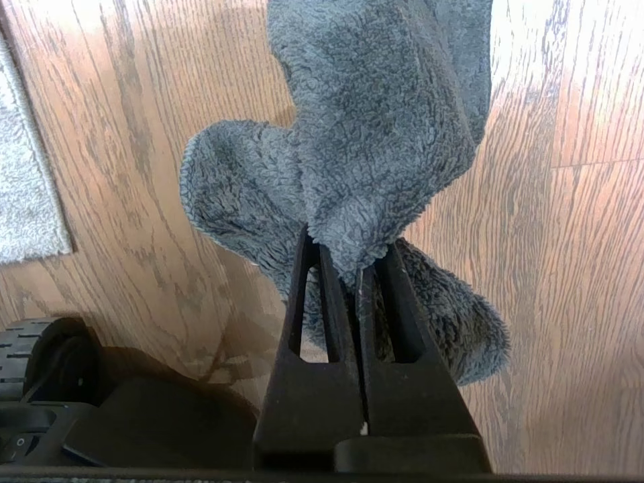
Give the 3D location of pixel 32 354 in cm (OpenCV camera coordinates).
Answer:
(-29.6, 11.5, 42.8)

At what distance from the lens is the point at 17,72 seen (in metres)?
0.41

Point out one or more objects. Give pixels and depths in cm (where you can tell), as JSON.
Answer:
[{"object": "wheel", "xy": [21, 348], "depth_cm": 42.8}, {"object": "fuzzy grey-teal cloth", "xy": [373, 134]}]

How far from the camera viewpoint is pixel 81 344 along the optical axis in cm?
49.7

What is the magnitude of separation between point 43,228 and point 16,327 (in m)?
0.11

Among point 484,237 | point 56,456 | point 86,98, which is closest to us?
point 56,456

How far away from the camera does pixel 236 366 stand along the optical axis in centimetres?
55.5

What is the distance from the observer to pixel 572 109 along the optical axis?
0.43 metres

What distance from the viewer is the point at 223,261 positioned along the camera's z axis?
0.49 meters

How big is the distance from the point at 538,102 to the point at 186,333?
470 millimetres

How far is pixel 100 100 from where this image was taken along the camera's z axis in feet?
1.38

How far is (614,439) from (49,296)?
77.8cm

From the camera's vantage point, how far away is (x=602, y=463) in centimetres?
63.2

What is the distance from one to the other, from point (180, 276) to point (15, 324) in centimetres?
18.2

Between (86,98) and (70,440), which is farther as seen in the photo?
(86,98)

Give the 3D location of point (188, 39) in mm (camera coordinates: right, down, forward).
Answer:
(-126, -192, 401)

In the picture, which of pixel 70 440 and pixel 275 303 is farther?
pixel 275 303

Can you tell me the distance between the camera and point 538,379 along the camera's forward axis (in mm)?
571
